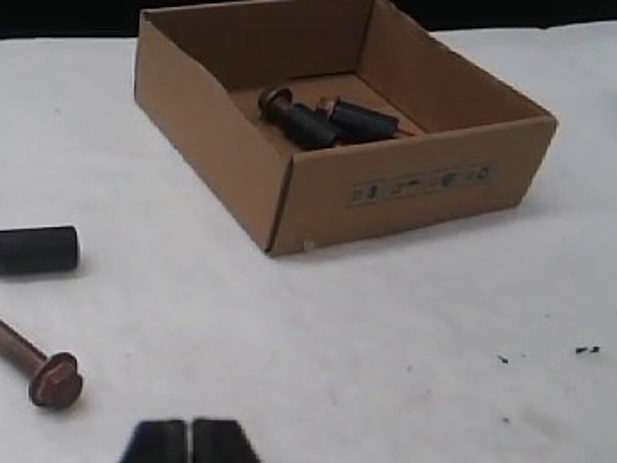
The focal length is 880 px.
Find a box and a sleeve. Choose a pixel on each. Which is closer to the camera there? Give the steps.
Box: pixel (421, 183), depth ≈ 39.3 cm
Sleeve: pixel (33, 249), depth ≈ 34.0 cm
Compare the depths: 34.0 < 39.3
Closer to the camera: sleeve
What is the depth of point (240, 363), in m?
0.32
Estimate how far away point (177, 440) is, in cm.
10.7
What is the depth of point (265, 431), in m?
0.30
